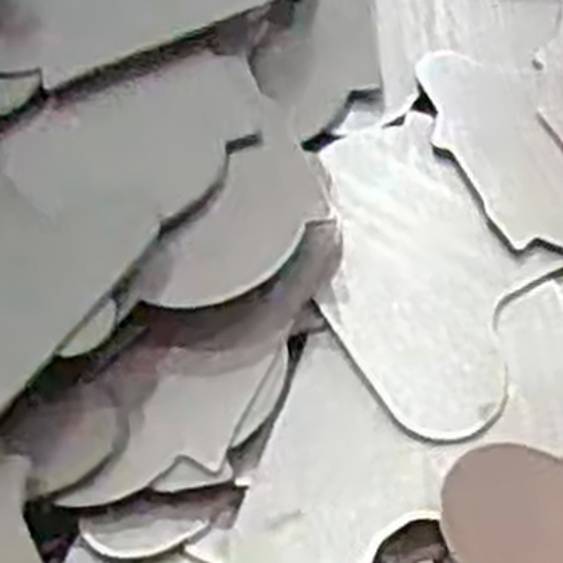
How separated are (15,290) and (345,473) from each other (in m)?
0.141

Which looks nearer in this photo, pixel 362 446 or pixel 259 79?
pixel 362 446

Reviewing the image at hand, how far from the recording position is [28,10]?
22.59 inches

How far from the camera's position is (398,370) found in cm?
46.4

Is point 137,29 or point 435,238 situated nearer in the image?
point 435,238

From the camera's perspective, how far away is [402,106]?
56.2 centimetres

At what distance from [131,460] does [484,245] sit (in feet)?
0.531

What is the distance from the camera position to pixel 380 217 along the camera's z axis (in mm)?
514

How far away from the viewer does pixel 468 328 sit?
1.550ft

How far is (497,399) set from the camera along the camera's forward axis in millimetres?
449

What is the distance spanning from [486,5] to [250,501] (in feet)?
0.947

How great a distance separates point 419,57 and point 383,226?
109 mm

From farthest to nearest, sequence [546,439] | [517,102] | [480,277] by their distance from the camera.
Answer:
[517,102], [480,277], [546,439]

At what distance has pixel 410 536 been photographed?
432mm

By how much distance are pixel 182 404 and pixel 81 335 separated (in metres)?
0.047

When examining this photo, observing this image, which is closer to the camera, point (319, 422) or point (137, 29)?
point (319, 422)

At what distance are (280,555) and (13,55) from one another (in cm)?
26.5

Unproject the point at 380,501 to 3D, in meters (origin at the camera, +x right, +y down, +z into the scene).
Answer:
(0.034, 0.075, 0.433)

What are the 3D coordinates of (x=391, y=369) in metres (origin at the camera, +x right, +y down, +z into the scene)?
(0.041, 0.033, 0.465)

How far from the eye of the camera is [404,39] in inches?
22.98

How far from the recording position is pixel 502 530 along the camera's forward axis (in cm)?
40.6

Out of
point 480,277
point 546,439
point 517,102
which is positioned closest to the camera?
point 546,439

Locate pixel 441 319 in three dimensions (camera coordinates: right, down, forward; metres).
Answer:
(0.062, 0.014, 0.477)
